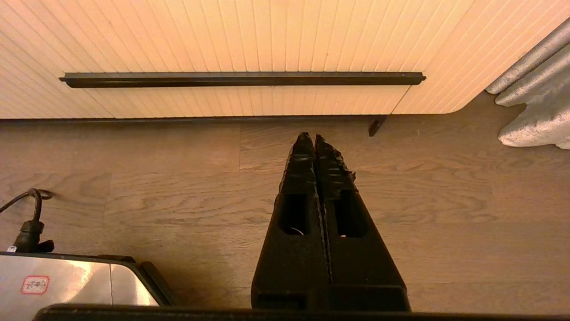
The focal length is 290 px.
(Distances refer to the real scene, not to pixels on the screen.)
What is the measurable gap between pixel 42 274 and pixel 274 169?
0.465 metres

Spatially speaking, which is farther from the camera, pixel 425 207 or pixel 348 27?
pixel 425 207

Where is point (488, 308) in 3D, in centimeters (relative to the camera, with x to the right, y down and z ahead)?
(43.1, 31.0, 60.2)

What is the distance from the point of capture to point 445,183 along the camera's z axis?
69.1 cm

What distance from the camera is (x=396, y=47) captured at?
0.431 m

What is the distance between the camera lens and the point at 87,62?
1.488ft

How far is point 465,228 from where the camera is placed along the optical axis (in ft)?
2.148

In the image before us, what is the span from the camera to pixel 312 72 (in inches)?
18.83

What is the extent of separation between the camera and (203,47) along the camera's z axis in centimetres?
42.1

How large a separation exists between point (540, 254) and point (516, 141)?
10.35 inches

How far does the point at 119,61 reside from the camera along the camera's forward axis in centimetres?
45.3

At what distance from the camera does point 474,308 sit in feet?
1.979

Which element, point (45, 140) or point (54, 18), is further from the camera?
point (45, 140)

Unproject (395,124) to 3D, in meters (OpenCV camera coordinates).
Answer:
(0.284, -0.099, 0.743)

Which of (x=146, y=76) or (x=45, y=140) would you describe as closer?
(x=146, y=76)

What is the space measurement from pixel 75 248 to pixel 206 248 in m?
0.297

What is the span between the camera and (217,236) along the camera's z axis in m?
0.661

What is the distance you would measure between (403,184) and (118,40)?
2.104 feet

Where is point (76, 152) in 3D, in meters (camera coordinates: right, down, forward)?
(-0.532, -0.026, 0.723)

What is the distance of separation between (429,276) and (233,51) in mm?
605

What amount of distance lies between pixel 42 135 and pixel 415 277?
0.979 metres
